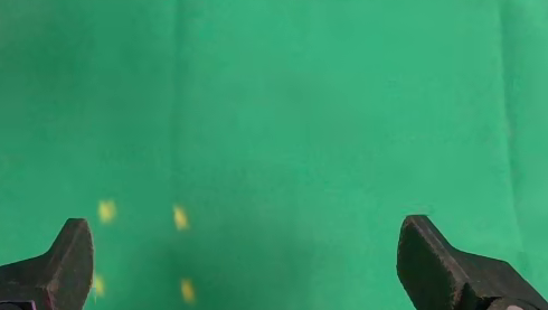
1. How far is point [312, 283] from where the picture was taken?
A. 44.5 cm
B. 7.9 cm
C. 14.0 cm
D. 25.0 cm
A
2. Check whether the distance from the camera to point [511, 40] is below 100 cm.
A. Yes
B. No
A
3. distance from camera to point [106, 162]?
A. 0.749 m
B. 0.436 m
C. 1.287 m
B
